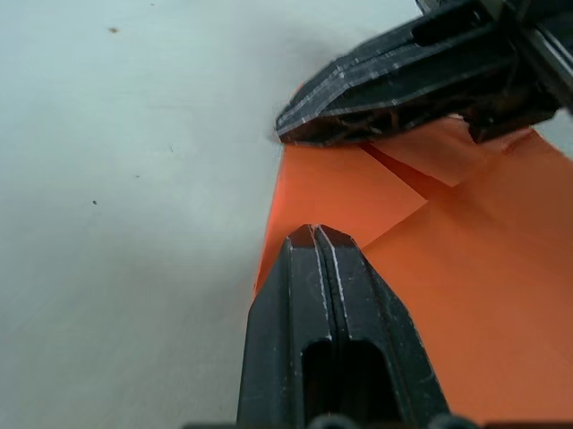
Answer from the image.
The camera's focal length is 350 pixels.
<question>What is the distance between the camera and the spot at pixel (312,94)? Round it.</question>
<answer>11 cm</answer>
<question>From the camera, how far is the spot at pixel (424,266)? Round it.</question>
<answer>11 cm</answer>
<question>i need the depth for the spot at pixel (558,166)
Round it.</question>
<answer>14 cm</answer>
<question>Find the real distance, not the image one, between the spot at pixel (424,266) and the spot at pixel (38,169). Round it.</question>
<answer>11 cm</answer>
